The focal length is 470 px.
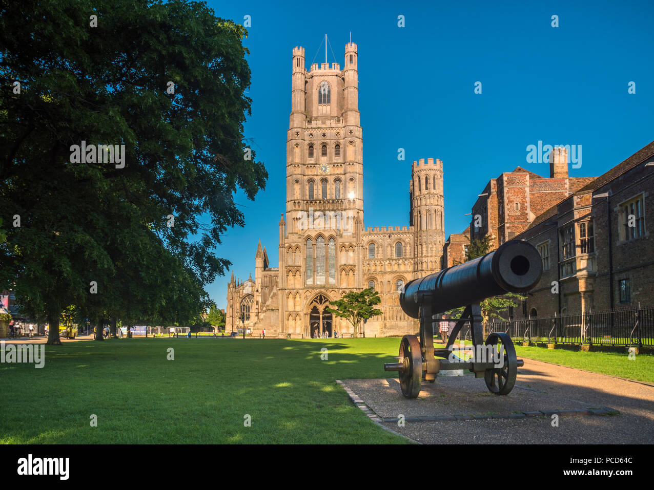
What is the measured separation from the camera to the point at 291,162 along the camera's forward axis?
238 feet

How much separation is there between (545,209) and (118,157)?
34.2 metres

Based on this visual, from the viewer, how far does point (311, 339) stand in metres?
55.7

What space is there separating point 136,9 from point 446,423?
1425cm

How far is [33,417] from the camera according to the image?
6.19 metres

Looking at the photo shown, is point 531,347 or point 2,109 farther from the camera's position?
point 531,347

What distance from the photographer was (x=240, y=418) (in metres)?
6.11

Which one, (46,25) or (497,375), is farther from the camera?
(46,25)

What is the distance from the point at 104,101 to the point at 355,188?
58.1m

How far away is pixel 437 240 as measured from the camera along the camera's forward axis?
79458 mm

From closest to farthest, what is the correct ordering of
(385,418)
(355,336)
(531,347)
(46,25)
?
(385,418)
(46,25)
(531,347)
(355,336)

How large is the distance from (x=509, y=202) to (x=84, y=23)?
33.1 meters

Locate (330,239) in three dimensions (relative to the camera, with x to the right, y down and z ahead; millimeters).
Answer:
(565, -840, 70191)

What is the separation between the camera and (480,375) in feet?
26.3

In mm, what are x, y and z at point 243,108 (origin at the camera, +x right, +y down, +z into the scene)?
(-3606, -5887, 20328)

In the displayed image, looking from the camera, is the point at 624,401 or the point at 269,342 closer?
the point at 624,401

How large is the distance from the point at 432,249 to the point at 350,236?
55.2 feet

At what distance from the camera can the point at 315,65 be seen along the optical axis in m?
78.7

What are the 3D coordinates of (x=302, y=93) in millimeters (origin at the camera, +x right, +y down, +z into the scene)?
(-3851, -23961, 74670)

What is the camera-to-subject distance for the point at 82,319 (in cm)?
1710

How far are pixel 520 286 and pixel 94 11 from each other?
44.6 ft

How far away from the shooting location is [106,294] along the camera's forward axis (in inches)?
557
